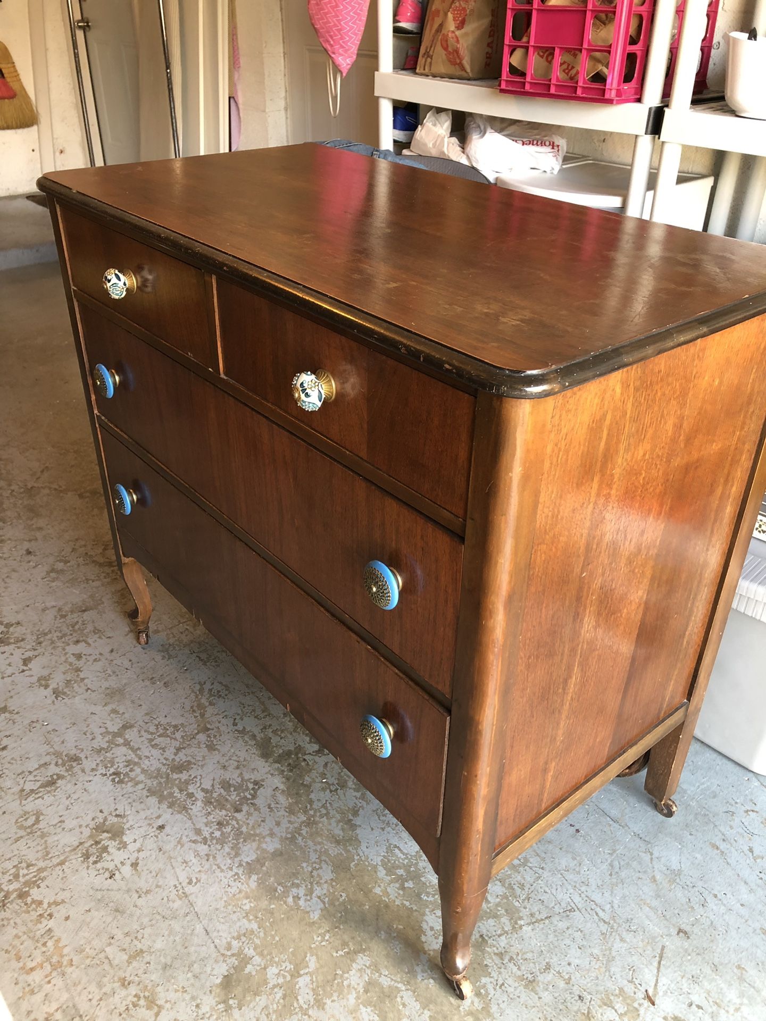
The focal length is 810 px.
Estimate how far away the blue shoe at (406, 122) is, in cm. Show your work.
Opposite edges: (405, 106), (405, 143)
Real size across the view: about 10.6 cm
Apparent size = 143 - 106 = 37 px
Distance from the camera = focal length * real size / apparent size = 810 * 10.6 / 37 = 232.1 cm
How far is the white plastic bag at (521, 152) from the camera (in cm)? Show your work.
Opposite edges: (463, 145), (563, 161)
Real size across the view: about 22.7 cm
Apparent size = sqrt((563 - 463)^2 + (161 - 145)^2) = 101 px
Distance from the camera = focal length * real size / apparent size = 810 * 22.7 / 101 = 182.0 cm
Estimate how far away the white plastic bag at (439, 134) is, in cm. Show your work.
Opposite edges: (409, 149), (463, 149)
Real size across the view: about 13.3 cm
Apparent size = 463 - 409 = 54 px
Distance from the camera = focal length * real size / apparent size = 810 * 13.3 / 54 = 199.5 cm
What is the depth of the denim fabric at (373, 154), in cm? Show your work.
Opposite edges: (318, 141), (425, 167)
Real size across the view: about 23.2 cm
Apparent size = sqrt((425 - 318)^2 + (167 - 141)^2) = 110 px
Distance from the camera = focal length * real size / apparent size = 810 * 23.2 / 110 = 170.8 cm
